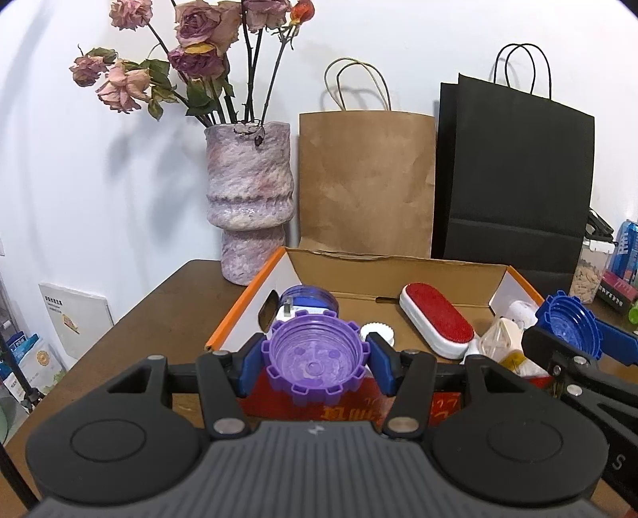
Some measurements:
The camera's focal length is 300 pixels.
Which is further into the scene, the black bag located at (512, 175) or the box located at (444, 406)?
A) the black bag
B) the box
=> A
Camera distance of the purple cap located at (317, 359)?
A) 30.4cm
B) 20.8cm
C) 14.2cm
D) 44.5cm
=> C
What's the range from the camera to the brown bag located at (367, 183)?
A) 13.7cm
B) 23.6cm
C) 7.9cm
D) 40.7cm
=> D
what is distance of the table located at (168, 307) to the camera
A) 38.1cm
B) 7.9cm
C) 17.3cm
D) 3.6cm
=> A
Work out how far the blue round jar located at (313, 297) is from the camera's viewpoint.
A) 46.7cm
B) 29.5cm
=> B
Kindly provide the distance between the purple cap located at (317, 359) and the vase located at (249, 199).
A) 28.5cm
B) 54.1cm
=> A
